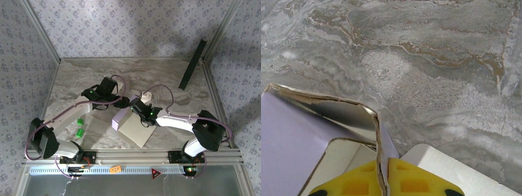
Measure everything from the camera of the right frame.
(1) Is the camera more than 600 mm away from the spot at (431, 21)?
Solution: no
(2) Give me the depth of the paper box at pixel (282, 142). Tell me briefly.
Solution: 60 mm from the camera.
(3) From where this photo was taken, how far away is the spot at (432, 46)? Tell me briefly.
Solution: Roughly 234 mm from the viewpoint.
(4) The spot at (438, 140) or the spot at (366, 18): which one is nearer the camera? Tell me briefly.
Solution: Looks like the spot at (438, 140).
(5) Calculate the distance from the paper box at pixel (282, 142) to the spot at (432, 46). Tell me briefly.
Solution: 209 mm or so.
